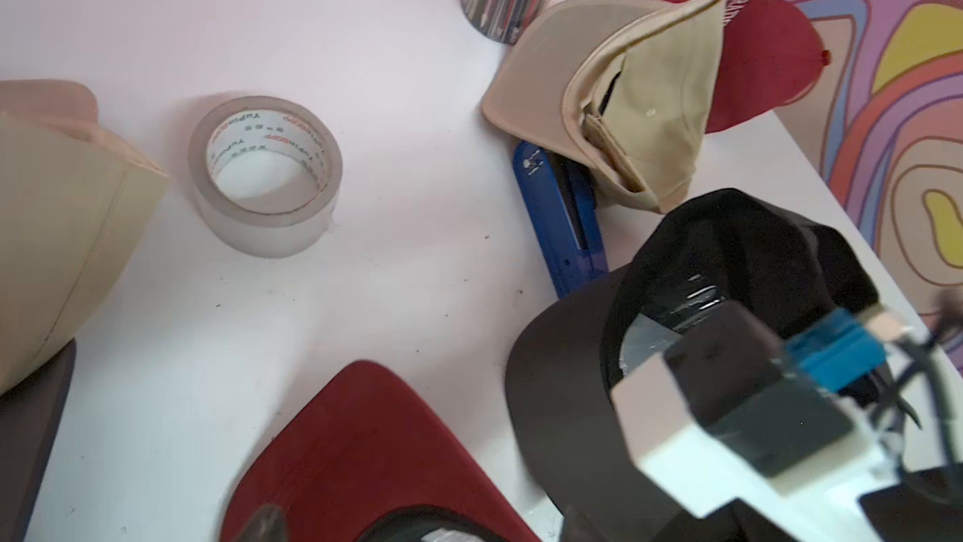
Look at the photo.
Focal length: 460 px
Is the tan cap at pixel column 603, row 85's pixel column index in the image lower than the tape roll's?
No.
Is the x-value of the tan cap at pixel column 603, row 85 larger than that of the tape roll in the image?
Yes.
